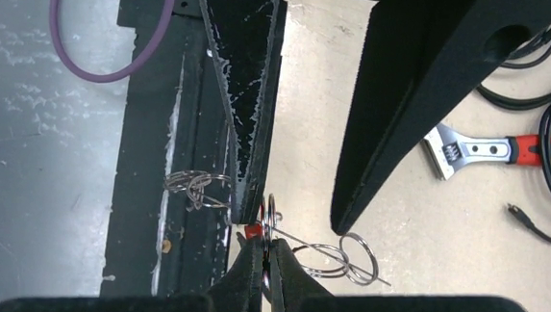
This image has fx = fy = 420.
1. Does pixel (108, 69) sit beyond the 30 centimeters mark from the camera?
yes
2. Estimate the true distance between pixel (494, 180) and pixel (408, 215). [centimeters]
10.2 centimeters
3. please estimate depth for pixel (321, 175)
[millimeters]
416 millimeters
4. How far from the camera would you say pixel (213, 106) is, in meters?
0.405 meters
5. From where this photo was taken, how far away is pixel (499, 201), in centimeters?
43.6 centimeters
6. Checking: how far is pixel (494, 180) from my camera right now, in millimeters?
437 millimeters
